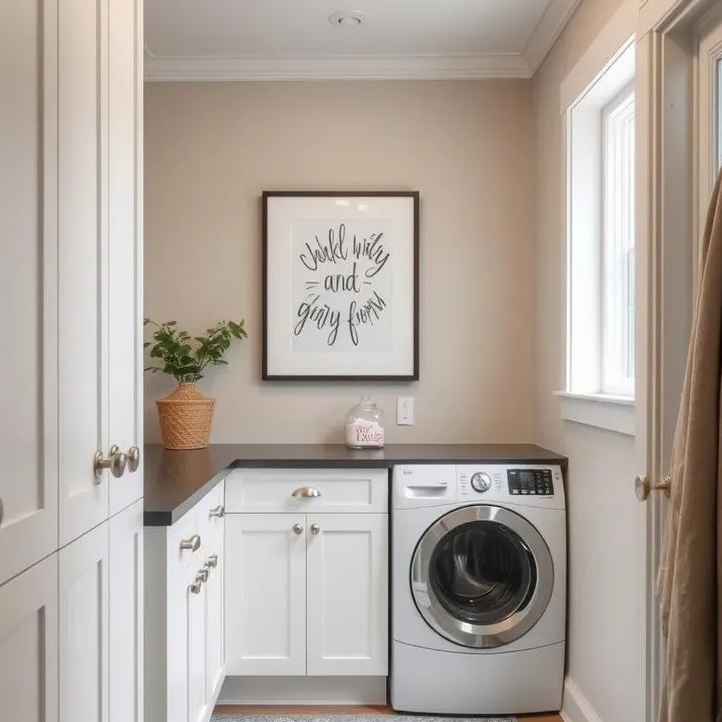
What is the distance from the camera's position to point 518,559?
2670 millimetres

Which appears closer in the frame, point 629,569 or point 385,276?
point 629,569

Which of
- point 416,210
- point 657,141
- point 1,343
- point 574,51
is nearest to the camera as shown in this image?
point 1,343

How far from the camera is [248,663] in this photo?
2.62m

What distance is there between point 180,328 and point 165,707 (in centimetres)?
177

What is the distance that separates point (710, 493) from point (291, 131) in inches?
93.5

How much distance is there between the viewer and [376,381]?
3144mm

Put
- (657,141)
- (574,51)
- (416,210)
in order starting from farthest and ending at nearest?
(416,210) → (574,51) → (657,141)

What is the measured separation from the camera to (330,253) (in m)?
3.13

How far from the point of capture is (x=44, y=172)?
108cm

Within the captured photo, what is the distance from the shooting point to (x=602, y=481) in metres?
2.31

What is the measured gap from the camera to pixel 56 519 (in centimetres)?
112

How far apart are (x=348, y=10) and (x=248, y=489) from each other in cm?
174

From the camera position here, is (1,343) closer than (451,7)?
Yes

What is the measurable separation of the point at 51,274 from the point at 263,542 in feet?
5.66

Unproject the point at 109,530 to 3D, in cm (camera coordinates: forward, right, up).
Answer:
(139, -48, -32)

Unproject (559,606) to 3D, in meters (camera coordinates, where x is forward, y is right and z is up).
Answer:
(2.65, 0.70, -0.87)

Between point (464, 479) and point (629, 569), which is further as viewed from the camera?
point (464, 479)

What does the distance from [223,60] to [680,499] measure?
8.31ft

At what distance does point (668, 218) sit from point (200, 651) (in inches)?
66.8

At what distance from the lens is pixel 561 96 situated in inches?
107

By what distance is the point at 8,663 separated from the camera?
0.95 meters

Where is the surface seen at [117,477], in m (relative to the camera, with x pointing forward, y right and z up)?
(1.38, -0.46, -0.22)
